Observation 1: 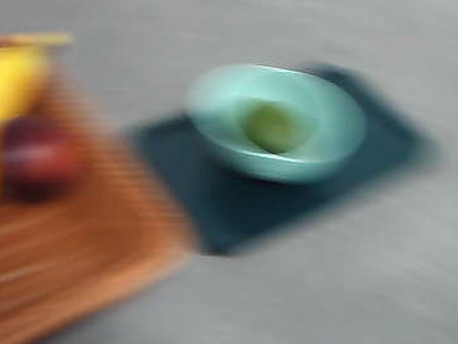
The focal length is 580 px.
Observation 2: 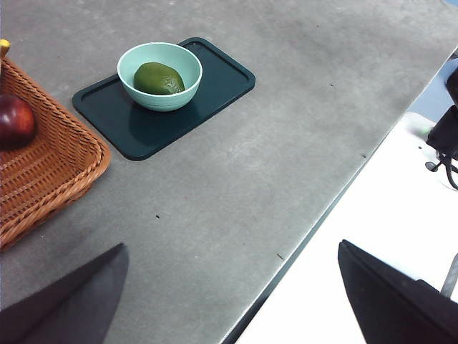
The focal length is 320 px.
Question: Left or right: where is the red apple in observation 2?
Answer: Left

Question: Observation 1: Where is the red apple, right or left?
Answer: Left

